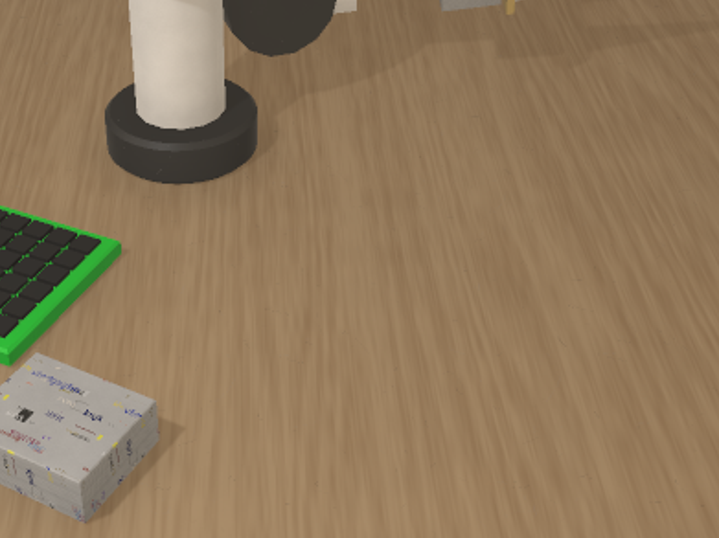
spatial distance the box at (59, 436) to the spot at (355, 362): 19.4cm
the box at (59, 436) range from camera: 64.0cm
farthest of the spot at (524, 511) and the spot at (140, 17): the spot at (140, 17)
distance from camera to the spot at (710, 458): 70.1cm
camera proximity the spot at (712, 355) vs the spot at (83, 404): the spot at (83, 404)
the spot at (355, 362) camera depth: 74.9cm
